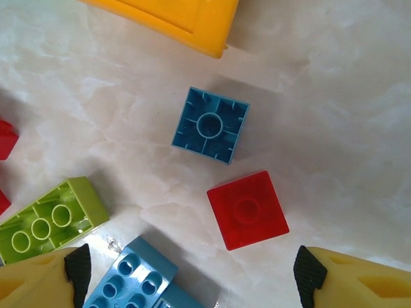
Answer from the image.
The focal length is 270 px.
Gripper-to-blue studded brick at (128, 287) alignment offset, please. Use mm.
34mm to the left / 56mm down

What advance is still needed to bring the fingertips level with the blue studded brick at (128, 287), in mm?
Around 34mm

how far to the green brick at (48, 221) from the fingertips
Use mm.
Around 104mm

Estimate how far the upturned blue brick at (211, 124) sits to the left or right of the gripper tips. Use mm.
11mm to the right

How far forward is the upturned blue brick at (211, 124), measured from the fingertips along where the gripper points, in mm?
Around 66mm

